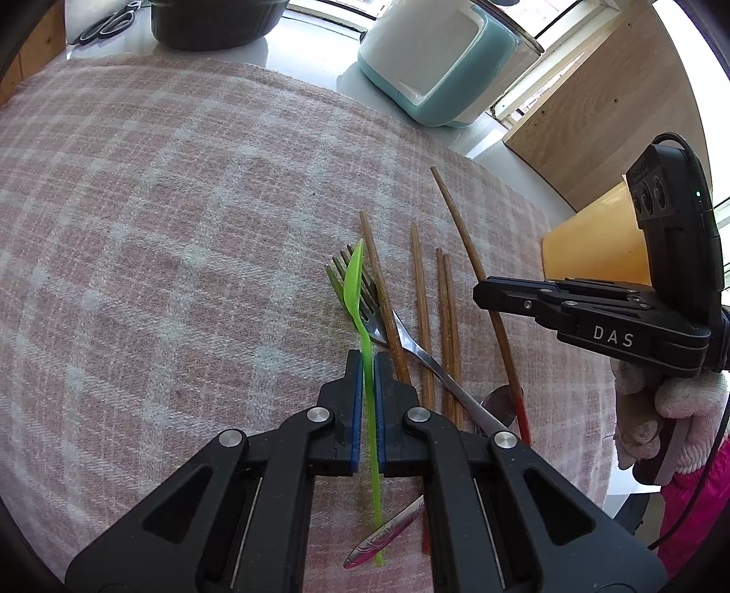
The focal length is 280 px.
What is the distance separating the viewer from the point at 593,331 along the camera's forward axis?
90 millimetres

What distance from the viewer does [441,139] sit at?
254 millimetres

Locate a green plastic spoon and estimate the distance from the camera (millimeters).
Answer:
(355, 278), 131 millimeters

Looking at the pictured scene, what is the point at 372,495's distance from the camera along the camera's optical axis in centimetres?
11.8

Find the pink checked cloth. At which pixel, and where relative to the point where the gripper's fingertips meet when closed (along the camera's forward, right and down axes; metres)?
[159,205], offset (-0.014, -0.111, -0.079)

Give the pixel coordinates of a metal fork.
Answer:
[365, 300]

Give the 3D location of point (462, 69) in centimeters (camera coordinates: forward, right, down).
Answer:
(15.6, 7.3, -16.5)

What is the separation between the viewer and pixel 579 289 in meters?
0.144

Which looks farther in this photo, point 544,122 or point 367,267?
point 544,122

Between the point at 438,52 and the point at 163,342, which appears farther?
the point at 438,52

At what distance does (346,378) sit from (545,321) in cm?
10.3

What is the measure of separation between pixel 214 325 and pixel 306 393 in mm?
53

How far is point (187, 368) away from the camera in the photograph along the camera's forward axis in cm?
10.3

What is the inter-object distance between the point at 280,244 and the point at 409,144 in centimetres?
15.4

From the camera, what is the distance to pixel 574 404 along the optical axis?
8.80 inches

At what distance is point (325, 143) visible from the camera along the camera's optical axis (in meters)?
0.179

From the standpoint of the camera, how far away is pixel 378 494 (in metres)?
0.117

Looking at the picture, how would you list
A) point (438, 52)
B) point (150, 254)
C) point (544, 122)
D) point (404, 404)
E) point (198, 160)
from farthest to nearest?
point (544, 122)
point (438, 52)
point (198, 160)
point (150, 254)
point (404, 404)

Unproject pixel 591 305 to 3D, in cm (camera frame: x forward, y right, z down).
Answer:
(10.0, 10.4, 0.8)

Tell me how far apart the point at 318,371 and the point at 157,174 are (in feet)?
0.469
